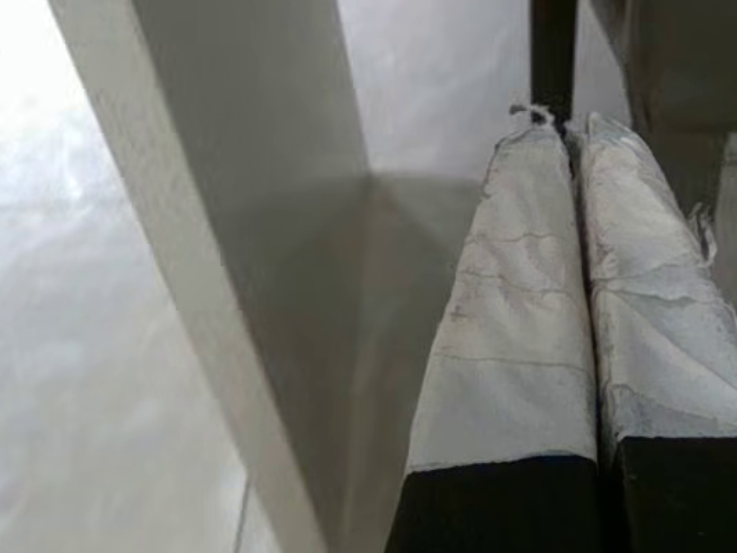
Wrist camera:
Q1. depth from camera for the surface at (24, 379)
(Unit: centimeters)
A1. 111.4 cm

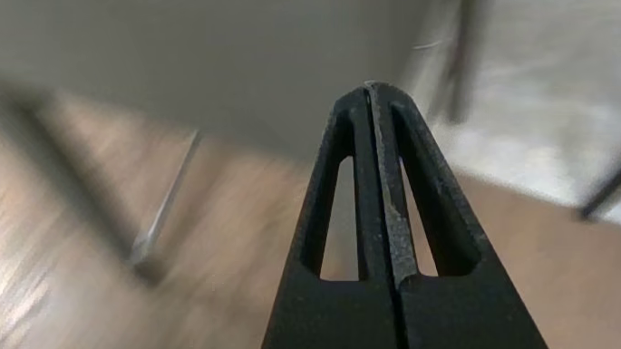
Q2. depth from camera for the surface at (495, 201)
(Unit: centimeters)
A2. 92.9 cm

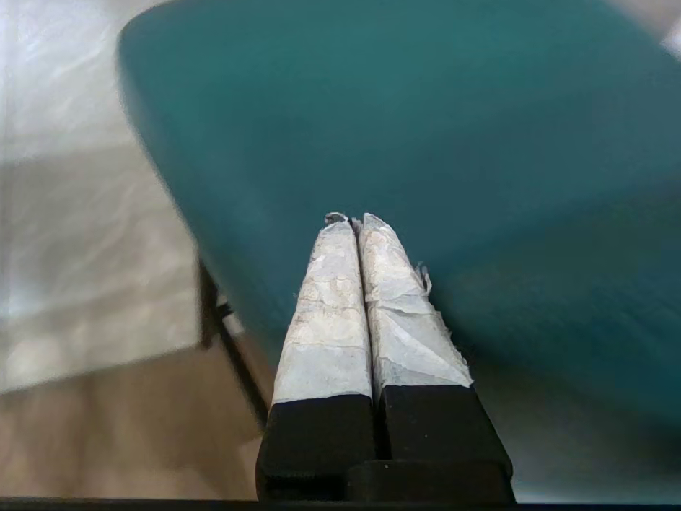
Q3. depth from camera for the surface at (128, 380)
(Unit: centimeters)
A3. 75.0 cm

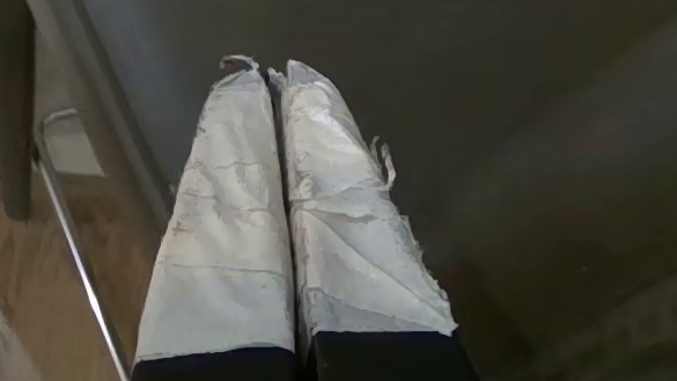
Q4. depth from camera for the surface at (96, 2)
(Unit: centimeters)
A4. 29.5 cm

